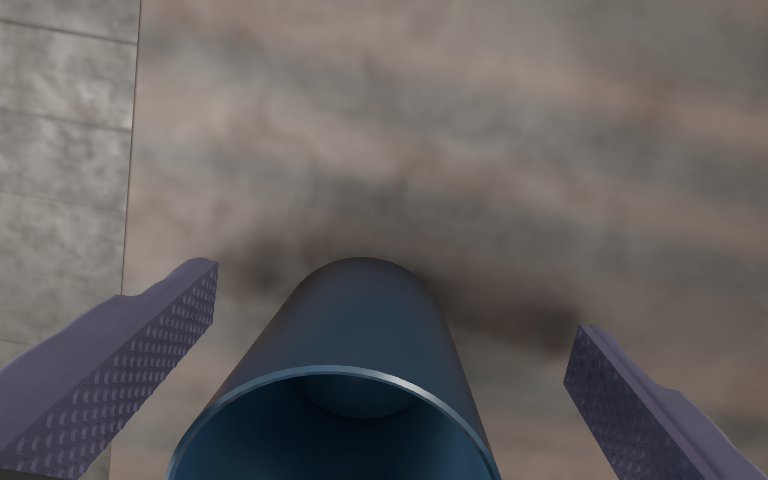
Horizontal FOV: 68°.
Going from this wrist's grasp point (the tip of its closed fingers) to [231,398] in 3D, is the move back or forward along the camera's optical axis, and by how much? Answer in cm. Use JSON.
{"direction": "back", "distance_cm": 8.8}

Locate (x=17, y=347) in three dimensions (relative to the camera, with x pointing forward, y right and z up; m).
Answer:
(1.055, -0.675, -0.198)

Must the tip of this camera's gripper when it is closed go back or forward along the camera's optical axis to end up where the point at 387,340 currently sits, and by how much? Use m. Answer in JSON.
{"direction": "back", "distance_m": 0.071}

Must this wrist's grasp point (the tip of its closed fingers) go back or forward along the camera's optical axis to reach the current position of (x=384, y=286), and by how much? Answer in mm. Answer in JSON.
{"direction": "back", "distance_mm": 26}

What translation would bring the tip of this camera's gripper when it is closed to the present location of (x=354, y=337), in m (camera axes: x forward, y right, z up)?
(-0.074, -0.010, 0.007)

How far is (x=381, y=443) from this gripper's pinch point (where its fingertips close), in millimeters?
45

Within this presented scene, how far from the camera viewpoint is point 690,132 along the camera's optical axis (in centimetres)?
20.6

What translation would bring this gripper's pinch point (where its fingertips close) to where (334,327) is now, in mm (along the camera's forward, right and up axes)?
(-67, -16, 9)

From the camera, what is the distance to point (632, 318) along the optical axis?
0.730 ft

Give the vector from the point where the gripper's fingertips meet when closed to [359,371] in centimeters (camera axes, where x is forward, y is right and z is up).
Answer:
(-9.0, -0.9, 0.3)

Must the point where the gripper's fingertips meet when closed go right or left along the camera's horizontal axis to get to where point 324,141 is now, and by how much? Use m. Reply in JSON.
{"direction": "left", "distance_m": 0.025}

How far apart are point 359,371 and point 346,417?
0.118 meters

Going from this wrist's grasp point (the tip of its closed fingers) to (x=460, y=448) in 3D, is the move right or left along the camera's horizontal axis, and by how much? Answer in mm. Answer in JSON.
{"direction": "right", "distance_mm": 19}

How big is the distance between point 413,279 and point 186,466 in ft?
0.335

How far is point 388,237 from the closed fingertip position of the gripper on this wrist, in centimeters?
3.3

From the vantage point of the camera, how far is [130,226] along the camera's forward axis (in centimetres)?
21.9

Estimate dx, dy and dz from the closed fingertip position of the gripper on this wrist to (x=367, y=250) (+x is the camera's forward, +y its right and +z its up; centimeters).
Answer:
(1.3, -1.0, 2.6)

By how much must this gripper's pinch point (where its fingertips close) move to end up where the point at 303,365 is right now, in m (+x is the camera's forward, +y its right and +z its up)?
(-0.089, -0.020, 0.004)

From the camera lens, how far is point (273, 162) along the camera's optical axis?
212 mm

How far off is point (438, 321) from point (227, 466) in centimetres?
7.4
